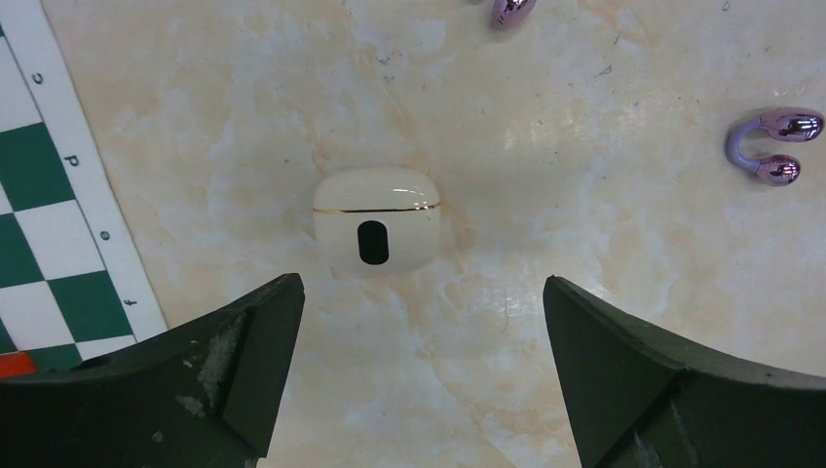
(1) Which side of the fingers is the cream charging case seen at (377, 212) on, and how far over? (in cm)
Solution: Maybe 1.7 centimeters left.
(2) For the earbud seen at (793, 124), what's the left/right correction for the gripper? (in cm)
Solution: 13.6 centimeters right to line up with the earbud seen at (793, 124).
(3) Compute the depth of the earbud seen at (793, 124) in camera coordinates. (in cm)
Solution: I'd estimate 15.1 centimeters.
(4) Ignoring left-right and up-down, how far ahead of the fingers along the gripper's pointing direction is the cream charging case seen at (377, 212)? (in cm)
Solution: 3.2 centimeters in the pointing direction.
